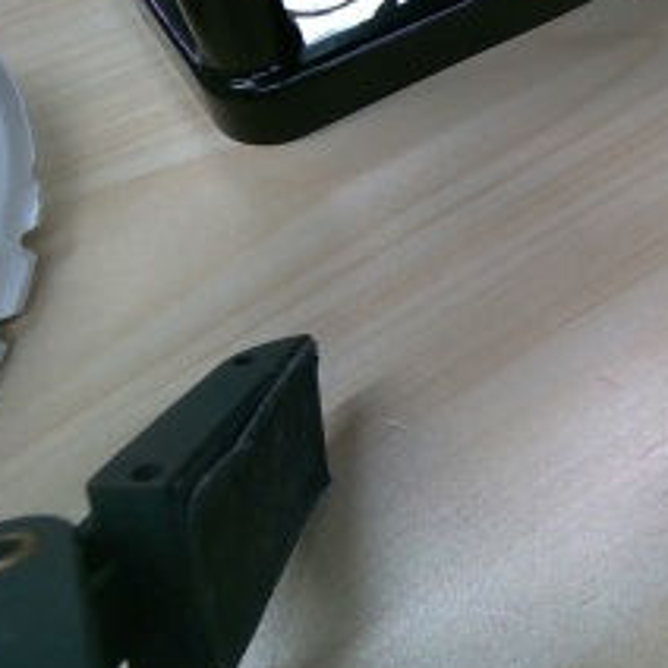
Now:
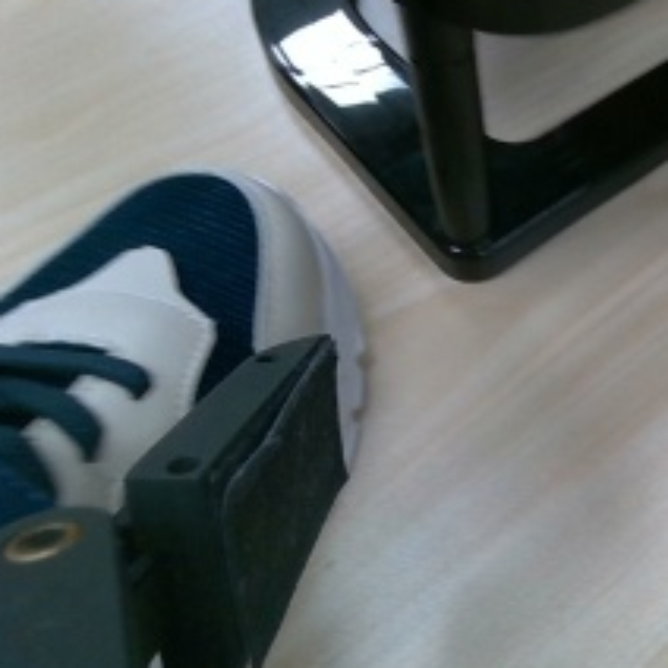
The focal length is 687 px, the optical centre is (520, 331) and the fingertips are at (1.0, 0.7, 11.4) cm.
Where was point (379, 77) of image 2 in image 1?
out of view
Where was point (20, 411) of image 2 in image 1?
out of view
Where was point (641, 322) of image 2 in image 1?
[512, 216]
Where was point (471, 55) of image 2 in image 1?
out of view
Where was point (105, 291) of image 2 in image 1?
out of view
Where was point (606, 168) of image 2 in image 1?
out of view
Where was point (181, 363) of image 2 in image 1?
out of view
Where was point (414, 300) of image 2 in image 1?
[163, 166]
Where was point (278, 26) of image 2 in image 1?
out of view
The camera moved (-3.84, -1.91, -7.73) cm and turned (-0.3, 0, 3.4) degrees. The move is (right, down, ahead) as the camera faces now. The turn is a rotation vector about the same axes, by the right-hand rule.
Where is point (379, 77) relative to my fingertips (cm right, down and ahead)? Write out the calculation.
Match in image 1: out of view, so can't triangulate
Depth ≈ 23.9 cm
Right of the camera = (x − centre x) × depth / focal length = (379 − 520) × 23.9 / 687 = -4.9 cm
Down from the camera = (y − centre y) × depth / focal length = (77 − 331) × 23.9 / 687 = -8.8 cm
From the fingertips = (right, down, depth) − fingertips = (-4.9, -8.8, 23.9) − (1.0, 0.7, 11.4) = (-5.9, -9.5, 12.5) cm
Between the fingers? no
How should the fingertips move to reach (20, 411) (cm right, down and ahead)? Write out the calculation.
Match in image 1: out of view, so can't triangulate
Depth ≈ 12.1 cm
Right of the camera = (x − centre x) × depth / focal length = (20 − 520) × 12.1 / 687 = -8.8 cm
Down from the camera = (y − centre y) × depth / focal length = (411 − 331) × 12.1 / 687 = 1.4 cm
From the fingertips = (right, down, depth) − fingertips = (-8.8, 1.4, 12.1) − (1.0, 0.7, 11.4) = (-9.8, 0.7, 0.7) cm
Between the fingers? no
